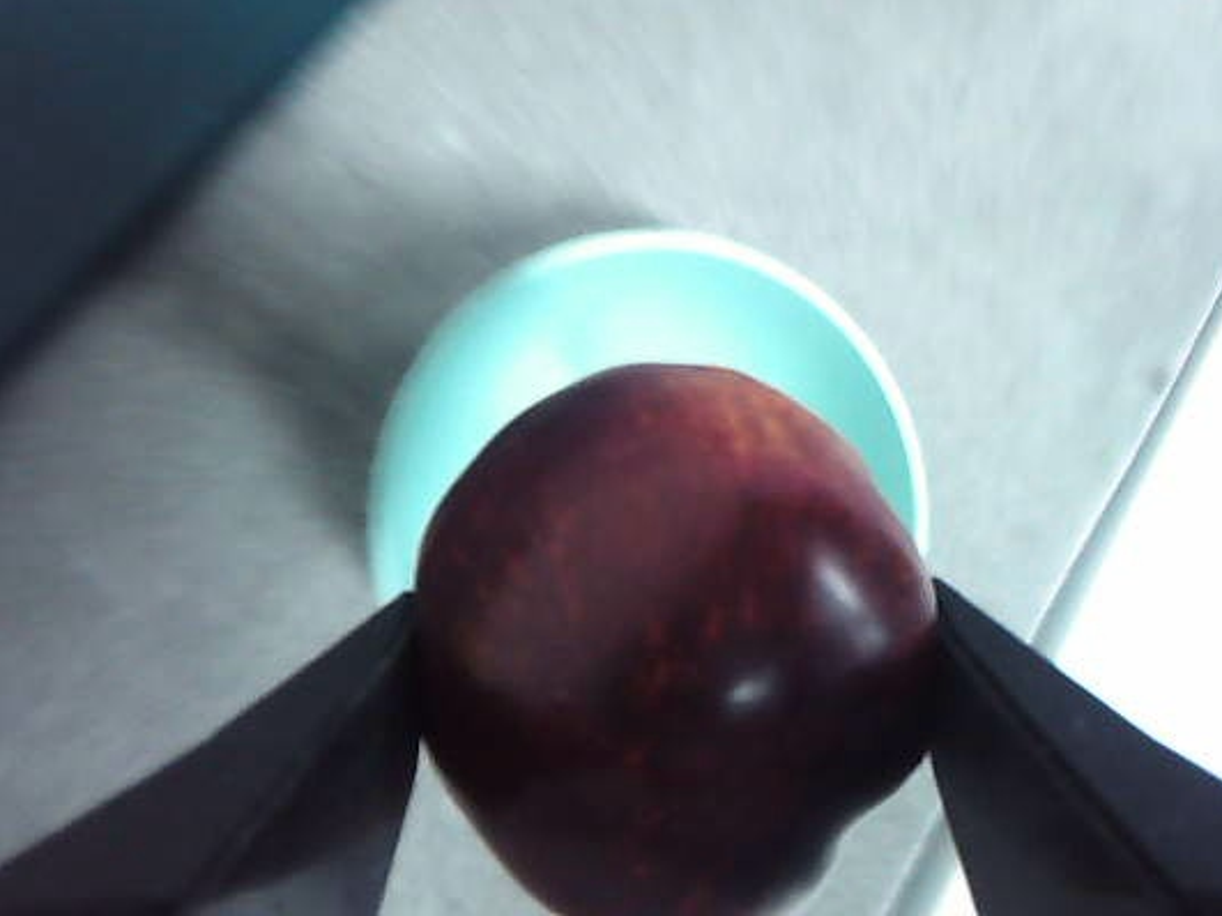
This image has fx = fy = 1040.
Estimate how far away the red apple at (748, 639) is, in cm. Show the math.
True size ≈ 5.1 cm
Edges: (422, 639), (933, 639)
Size in the image = 933 − 422 = 511 px
Depth = focal length × true size / size in the image = 1040 × 5.1 / 511 = 10.4 cm
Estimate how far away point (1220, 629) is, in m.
0.315
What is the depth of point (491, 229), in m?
0.280
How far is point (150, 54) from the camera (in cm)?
26.3
